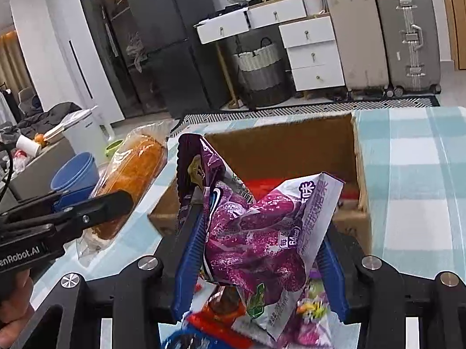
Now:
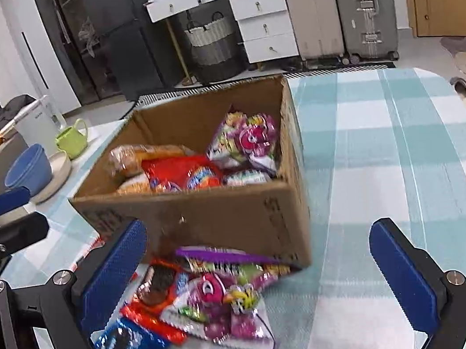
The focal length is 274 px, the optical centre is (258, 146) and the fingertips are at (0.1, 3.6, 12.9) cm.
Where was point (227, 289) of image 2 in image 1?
[299, 301]
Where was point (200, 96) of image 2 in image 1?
[271, 126]
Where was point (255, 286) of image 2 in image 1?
[323, 300]
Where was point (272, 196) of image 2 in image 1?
[352, 225]
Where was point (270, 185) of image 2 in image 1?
[350, 215]
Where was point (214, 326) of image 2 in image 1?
[281, 335]
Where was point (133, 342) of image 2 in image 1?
[200, 347]
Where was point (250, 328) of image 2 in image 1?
[314, 337]
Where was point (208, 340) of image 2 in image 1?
[272, 347]
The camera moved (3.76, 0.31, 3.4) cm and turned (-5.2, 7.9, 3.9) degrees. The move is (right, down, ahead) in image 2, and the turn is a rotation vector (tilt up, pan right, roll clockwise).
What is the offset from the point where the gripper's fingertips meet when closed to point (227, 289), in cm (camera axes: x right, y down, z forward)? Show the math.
In image 1: (299, 301)
Lens distortion: too large to triangulate
Estimated depth ≈ 19.2 cm
Right of the camera ≈ -2.4 cm
Down from the camera ≈ 11.2 cm
Offset = (right, down, depth) - fingertips = (-2.4, 11.2, 19.2) - (0.1, 3.6, 12.9) = (-2.5, 7.6, 6.3) cm
Between the fingers? no
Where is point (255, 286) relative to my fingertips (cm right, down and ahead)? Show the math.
In image 1: (323, 300)
Lens distortion: too large to triangulate
Estimated depth ≈ 19.0 cm
Right of the camera ≈ -0.2 cm
Down from the camera ≈ 10.8 cm
Offset = (right, down, depth) - fingertips = (-0.2, 10.8, 19.0) - (0.1, 3.6, 12.9) = (-0.3, 7.2, 6.1) cm
Between the fingers? no
